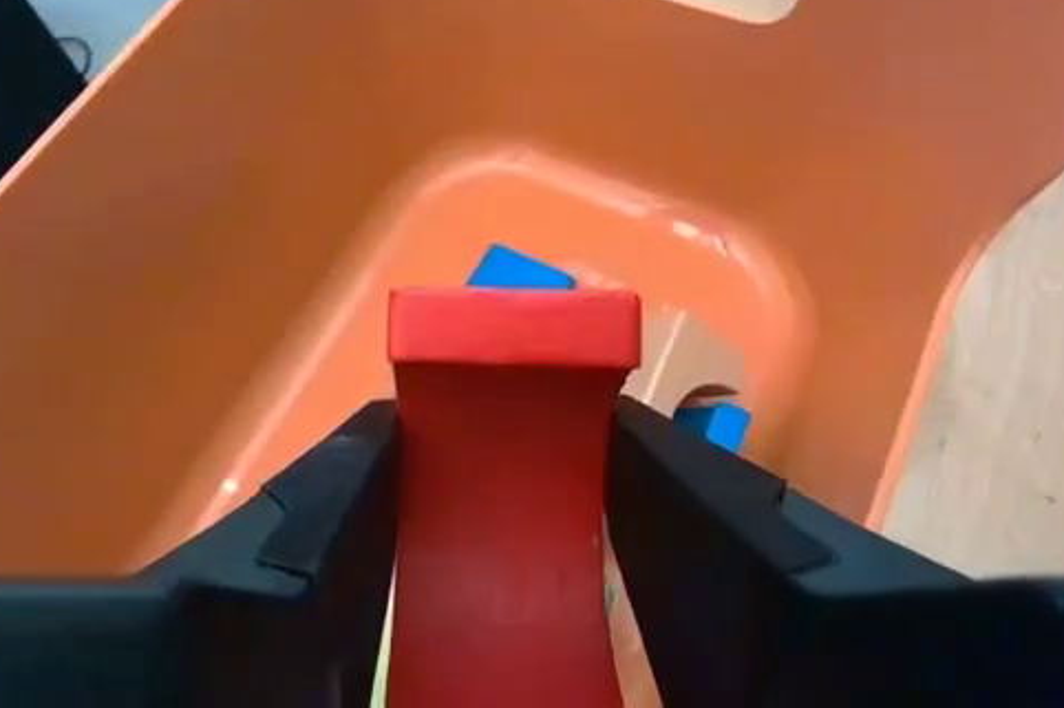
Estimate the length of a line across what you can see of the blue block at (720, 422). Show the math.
True size ≈ 1.5 cm
Edge pixels: (692, 408), (744, 434)
Size in pixels = √((744 - 692)² + (434 - 408)²) = 58 px
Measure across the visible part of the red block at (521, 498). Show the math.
True size ≈ 2.8 cm
Edge pixels: (402, 498), (601, 498)
Size in pixels = 601 - 402 = 199 px
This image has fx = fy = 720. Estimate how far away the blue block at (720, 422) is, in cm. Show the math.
Distance = focal length · true size / size in pixels = 720 · 1.5 / 58 = 18.6 cm
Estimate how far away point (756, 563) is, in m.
0.062
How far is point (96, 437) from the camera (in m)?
0.204
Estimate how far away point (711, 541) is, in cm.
7.1
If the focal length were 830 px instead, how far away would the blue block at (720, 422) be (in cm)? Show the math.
Distance = focal length · true size / size in pixels = 830 · 1.5 / 58 = 21.5 cm
